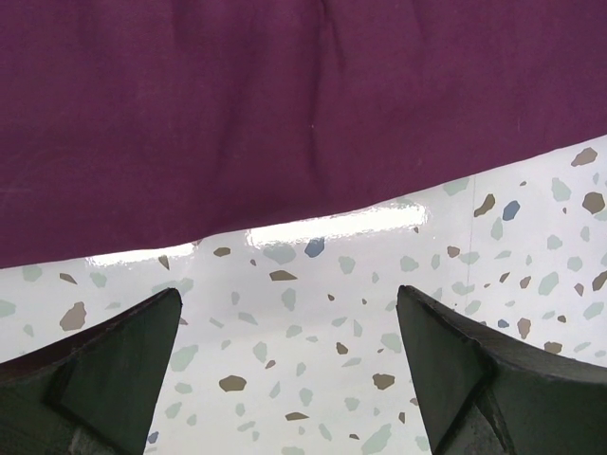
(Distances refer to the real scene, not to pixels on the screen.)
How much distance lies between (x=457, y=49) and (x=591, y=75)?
0.341ft

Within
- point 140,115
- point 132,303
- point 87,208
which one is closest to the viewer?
point 140,115

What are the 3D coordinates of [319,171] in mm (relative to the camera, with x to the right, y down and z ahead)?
(5, -34, 210)

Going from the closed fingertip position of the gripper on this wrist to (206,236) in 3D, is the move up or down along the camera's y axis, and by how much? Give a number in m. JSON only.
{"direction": "up", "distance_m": 0.021}

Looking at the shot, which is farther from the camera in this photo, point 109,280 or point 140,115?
point 109,280

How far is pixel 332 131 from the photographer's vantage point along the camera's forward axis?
0.200 m

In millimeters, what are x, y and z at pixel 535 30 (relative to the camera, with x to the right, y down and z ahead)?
(138, -122, 223)

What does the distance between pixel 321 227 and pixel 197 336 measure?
11.2cm

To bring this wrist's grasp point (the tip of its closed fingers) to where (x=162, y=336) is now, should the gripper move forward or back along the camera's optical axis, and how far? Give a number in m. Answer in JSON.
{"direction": "back", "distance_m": 0.020}

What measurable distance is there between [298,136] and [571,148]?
8.02 inches

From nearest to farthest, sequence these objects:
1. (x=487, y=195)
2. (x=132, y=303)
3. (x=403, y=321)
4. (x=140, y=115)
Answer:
1. (x=403, y=321)
2. (x=140, y=115)
3. (x=132, y=303)
4. (x=487, y=195)

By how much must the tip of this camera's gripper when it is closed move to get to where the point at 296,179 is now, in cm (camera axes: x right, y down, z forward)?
(0.1, -5.2, 5.3)

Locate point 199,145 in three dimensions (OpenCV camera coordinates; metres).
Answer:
(-0.056, -0.044, 0.189)

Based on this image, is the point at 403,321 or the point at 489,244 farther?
the point at 489,244

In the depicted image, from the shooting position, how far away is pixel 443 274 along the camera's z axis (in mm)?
271

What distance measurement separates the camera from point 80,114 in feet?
0.627

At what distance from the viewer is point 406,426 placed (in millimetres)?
308

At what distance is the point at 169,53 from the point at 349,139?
10.2 cm

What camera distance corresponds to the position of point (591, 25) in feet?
0.760

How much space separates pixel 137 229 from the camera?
217 mm

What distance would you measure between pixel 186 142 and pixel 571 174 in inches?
10.44

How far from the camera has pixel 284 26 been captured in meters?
0.171

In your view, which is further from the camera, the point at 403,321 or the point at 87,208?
the point at 87,208

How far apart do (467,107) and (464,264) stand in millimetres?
112

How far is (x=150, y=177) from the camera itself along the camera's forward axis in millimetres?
203

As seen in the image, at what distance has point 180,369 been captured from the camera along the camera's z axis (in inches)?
10.00

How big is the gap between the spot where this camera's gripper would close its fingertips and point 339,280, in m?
0.112
